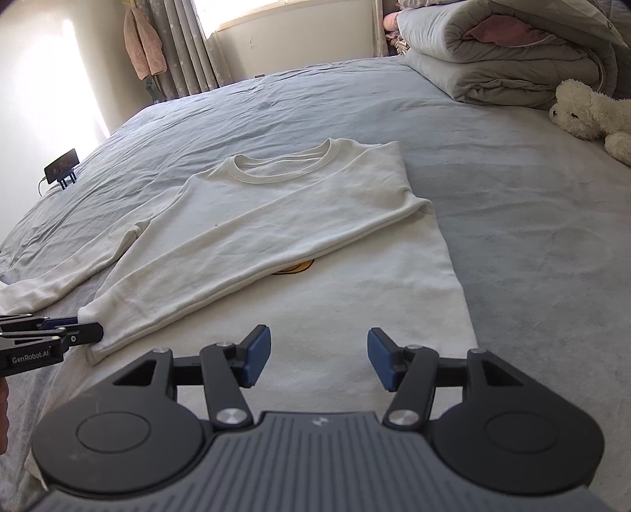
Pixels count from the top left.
sensor-to-point (183, 201) distance: 357 millimeters
point (249, 13)–point (355, 449) distance: 2634 millimeters
lens-to-point (249, 13) distance: 1660 millimeters
point (355, 449) distance to camera: 48 millimeters
dist point (183, 201) to point (301, 62): 2194 millimeters
more remote of point (286, 128) and point (323, 65): Point (323, 65)
3D distance between point (374, 113) and point (323, 65): 863 millimeters
